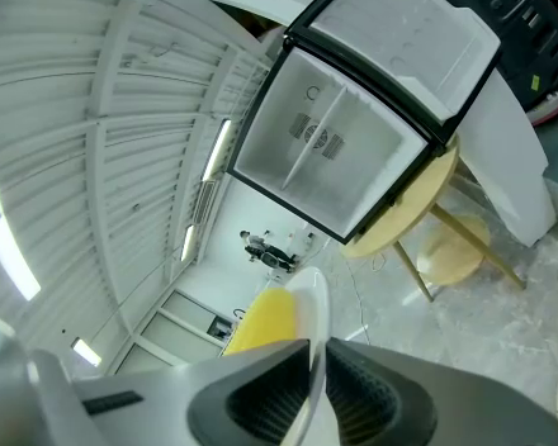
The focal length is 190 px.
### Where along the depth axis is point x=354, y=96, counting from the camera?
19.6 in.

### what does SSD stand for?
Solid-state drive

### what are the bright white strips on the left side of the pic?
They're lit ceiling lights.

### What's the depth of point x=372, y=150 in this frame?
24.9 in.

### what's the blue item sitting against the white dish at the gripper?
The item against the white dish is yellow, not blue, and I can't tell for sure what it is.

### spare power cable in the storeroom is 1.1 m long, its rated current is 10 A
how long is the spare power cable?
The spare power cable is 1.1 m long.

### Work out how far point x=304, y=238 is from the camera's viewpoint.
170.9 in.

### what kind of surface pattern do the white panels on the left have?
They have parallel ridges, like corrugated sheeting.

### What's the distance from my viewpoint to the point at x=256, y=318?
5.2 in.

